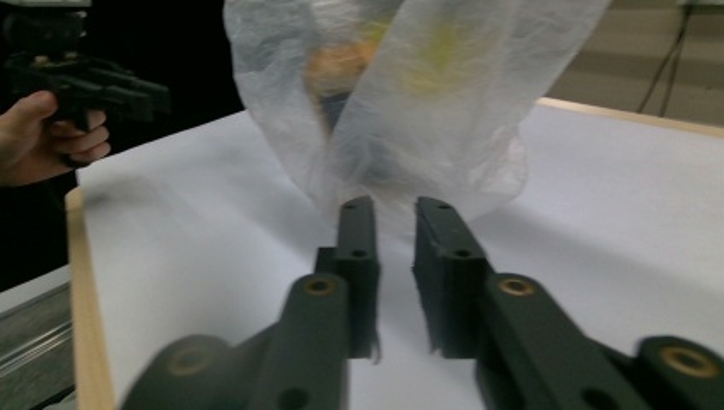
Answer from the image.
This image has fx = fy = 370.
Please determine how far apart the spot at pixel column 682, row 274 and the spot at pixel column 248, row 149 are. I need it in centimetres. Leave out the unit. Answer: 45.1
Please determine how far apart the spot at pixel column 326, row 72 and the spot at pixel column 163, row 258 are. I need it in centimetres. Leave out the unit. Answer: 21.2
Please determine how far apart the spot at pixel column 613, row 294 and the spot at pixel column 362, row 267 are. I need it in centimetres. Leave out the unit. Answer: 21.8
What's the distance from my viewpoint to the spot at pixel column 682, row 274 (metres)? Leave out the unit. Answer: 0.231
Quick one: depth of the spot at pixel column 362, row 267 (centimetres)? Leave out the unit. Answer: 7.7
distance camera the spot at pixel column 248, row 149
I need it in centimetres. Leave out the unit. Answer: 49.0
